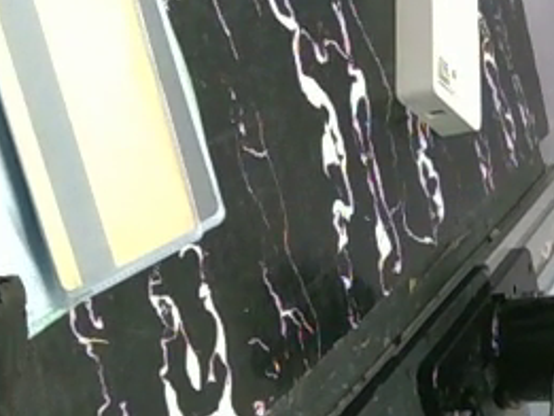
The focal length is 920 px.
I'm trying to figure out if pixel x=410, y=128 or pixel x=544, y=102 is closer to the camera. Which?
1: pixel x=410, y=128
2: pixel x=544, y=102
1
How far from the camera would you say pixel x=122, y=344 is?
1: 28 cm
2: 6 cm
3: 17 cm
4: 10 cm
1
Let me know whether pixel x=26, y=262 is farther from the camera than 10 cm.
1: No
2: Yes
2
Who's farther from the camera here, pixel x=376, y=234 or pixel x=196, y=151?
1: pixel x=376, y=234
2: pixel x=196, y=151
1
